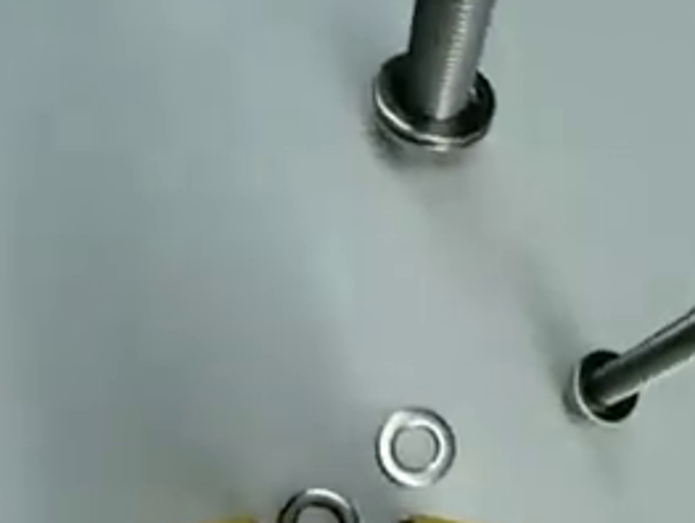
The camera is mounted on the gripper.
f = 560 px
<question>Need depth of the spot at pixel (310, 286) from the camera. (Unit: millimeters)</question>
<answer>~149 mm</answer>
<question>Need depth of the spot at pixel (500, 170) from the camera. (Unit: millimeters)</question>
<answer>~169 mm</answer>
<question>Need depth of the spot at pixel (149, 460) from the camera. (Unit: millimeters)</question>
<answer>~127 mm</answer>
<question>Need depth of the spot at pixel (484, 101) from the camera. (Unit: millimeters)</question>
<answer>~157 mm</answer>
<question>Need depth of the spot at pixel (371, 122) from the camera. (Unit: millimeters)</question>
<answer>~175 mm</answer>
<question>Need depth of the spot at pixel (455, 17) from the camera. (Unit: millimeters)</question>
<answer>~122 mm</answer>
